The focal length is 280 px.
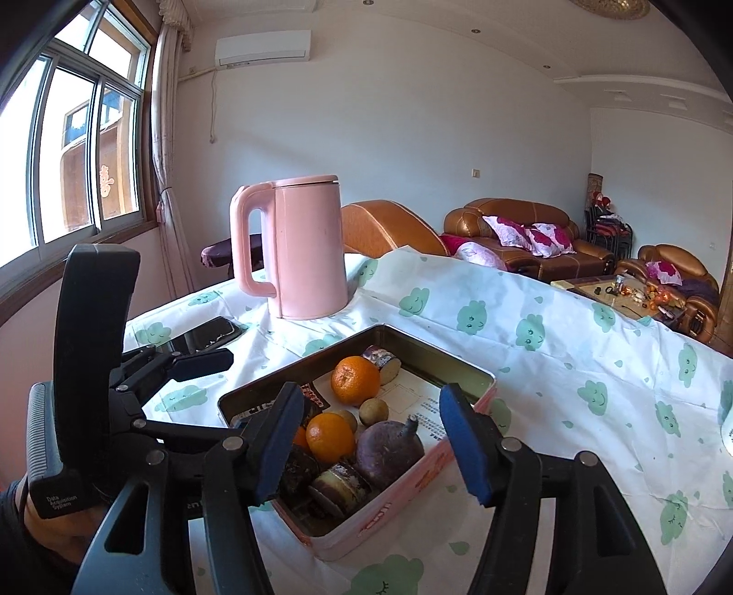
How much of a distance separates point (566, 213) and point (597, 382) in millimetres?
4033

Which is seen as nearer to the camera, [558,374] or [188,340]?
[558,374]

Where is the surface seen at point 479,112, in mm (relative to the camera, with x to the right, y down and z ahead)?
(1170, -2159, 2253)

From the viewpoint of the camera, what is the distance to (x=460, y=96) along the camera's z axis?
213.1 cm

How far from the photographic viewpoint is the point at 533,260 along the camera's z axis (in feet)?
6.681

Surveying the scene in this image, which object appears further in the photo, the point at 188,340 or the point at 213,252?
the point at 213,252

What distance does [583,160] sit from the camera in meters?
2.851

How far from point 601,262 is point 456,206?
1.836 m

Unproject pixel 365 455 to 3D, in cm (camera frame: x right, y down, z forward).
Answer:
(-0.3, 9.3, 17.2)

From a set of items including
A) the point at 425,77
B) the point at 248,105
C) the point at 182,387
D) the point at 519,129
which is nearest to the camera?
the point at 182,387

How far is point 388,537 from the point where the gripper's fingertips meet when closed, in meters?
0.113

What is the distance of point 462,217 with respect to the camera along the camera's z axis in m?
2.429

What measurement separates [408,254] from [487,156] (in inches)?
111.46

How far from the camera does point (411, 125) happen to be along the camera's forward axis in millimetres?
2161

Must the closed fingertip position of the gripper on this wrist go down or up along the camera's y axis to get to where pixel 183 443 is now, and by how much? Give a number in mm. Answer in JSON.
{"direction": "down", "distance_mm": 19}

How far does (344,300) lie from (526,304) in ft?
0.940

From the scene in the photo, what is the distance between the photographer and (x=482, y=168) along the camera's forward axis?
2529 millimetres

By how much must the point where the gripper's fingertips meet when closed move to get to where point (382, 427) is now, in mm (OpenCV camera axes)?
(8, 40, 52)

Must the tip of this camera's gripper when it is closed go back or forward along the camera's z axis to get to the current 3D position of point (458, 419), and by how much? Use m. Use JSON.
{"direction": "back", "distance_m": 0.034}

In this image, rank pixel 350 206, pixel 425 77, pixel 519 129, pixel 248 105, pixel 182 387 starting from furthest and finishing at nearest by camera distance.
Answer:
pixel 519 129 → pixel 425 77 → pixel 248 105 → pixel 350 206 → pixel 182 387

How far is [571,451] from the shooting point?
7.25 inches

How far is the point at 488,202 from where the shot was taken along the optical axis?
2.513m

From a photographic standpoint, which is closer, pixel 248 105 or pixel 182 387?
pixel 182 387

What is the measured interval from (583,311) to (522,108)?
139.45 inches

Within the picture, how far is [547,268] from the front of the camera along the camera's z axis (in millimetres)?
2053

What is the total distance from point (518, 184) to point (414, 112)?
1507mm

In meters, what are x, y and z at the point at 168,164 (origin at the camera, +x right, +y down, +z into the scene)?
(-1.443, -1.083, 1.413)
